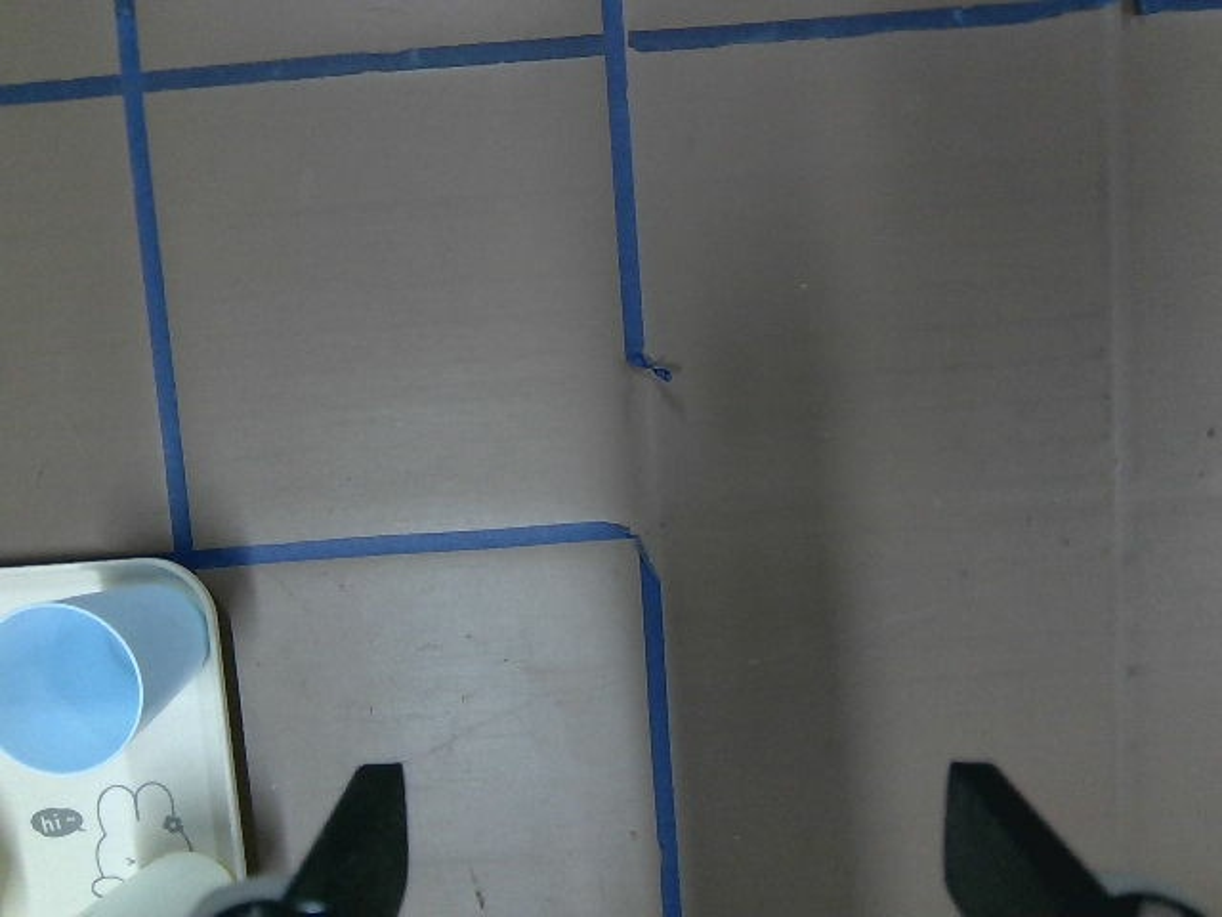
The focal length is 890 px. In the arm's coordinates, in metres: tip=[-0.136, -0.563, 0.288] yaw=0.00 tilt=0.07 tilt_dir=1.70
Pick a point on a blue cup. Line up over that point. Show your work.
Blue cup: at (69, 688)
Going straight down, the gripper lands at: (651, 550)
Error right in the image ≈ -0.288 m
Error up in the image ≈ -0.059 m
Image right, in the arm's axes = (cos(yaw), sin(yaw)) = (cos(0.00), sin(0.00)) = (1.000, 0.000)
Image up, in the arm's axes = (-sin(yaw), cos(yaw)) = (0.000, 1.000)
Move = error right * image right + error up * image up = -0.288 * (1.000, 0.000) + (-0.059) * (0.000, 1.000) = (-0.288, -0.059) m
Goal = tip + move = (-0.136, -0.563) + (-0.288, -0.059) = (-0.424, -0.622) m
Distance to move = sqrt((-0.288)^2 + (-0.059)^2) = 0.294 m
Lined up before the move (within 0.02 m)? 0.294 >= 0.02, so no
